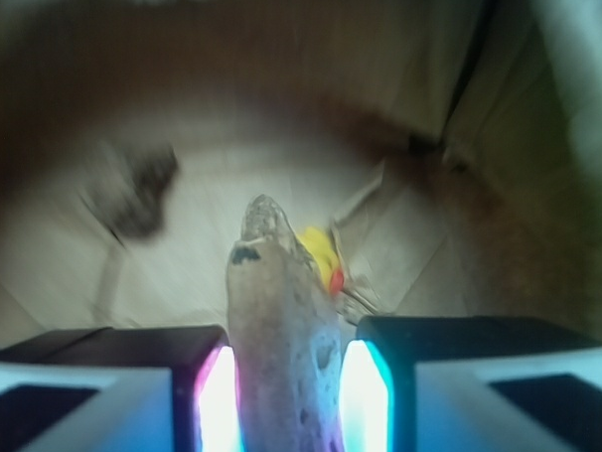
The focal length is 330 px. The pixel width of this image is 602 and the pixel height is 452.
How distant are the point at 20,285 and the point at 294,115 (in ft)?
0.484

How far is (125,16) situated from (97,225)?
0.286 feet

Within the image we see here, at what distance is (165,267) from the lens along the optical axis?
0.468ft

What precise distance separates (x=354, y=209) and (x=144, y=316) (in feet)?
0.340

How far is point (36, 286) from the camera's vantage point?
5.21 inches

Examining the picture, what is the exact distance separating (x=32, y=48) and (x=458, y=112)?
0.460 ft

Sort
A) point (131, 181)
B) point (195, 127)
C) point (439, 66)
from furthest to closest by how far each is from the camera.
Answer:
point (195, 127)
point (131, 181)
point (439, 66)

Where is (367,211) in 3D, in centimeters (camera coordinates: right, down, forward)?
(3.0, -0.7, 15.0)

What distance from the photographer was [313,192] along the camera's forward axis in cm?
15.5

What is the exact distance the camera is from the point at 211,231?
14.8cm

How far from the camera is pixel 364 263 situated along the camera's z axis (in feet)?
0.484

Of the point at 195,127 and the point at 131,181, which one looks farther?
the point at 195,127

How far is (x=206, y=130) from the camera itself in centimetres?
15.1

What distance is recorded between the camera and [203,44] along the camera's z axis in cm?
12.2

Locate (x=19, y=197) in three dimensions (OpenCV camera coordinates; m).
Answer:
(-0.133, -0.014, 0.140)

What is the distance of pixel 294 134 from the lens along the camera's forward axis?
15.7cm

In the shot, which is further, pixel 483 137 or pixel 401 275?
pixel 401 275

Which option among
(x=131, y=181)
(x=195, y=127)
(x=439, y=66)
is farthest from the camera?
(x=195, y=127)

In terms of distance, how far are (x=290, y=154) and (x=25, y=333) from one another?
0.143 m

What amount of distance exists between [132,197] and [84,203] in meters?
0.039

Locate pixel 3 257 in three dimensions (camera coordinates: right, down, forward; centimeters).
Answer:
(-13.7, 1.4, 13.3)

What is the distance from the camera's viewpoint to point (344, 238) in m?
0.147
